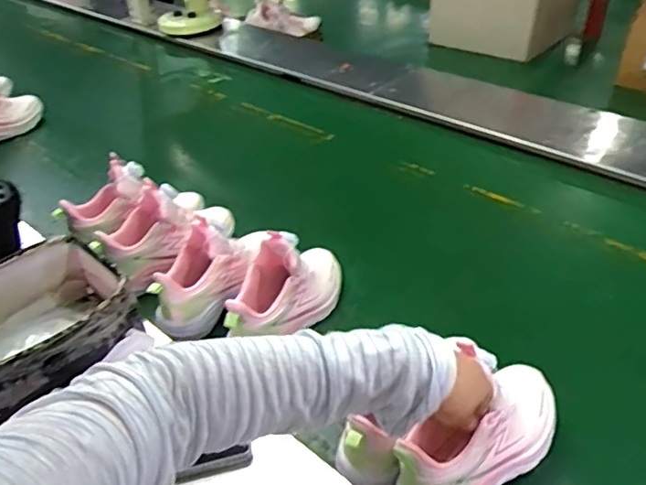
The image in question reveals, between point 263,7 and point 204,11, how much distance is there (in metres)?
0.568

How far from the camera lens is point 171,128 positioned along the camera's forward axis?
1319mm

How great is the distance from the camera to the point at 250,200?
4.539ft

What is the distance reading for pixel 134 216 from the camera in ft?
2.874

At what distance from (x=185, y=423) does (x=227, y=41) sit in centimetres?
167.5

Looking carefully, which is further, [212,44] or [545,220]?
[212,44]

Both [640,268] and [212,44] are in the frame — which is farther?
[212,44]

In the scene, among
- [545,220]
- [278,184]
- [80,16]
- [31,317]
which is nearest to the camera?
[31,317]

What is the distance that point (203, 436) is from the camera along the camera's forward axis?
411 millimetres

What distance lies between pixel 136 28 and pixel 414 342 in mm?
1827

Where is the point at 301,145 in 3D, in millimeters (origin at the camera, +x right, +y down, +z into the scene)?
(-54, -239, 1427)

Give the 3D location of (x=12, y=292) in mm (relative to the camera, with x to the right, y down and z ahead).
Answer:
(-388, 62, 716)

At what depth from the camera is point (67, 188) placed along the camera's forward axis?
3.780 ft

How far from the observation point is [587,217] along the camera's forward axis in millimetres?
1002

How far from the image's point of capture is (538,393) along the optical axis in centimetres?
63.7

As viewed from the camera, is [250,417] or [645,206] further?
[645,206]

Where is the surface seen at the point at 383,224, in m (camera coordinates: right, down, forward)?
(0.102, -0.030, 0.990)

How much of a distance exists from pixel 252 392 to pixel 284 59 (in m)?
1.740

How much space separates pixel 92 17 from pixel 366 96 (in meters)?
1.326

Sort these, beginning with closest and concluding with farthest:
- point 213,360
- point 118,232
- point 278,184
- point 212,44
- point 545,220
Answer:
point 213,360 → point 118,232 → point 545,220 → point 278,184 → point 212,44

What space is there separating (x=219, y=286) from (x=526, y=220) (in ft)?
1.775

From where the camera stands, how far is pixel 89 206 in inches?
35.96

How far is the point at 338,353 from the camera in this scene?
0.443m
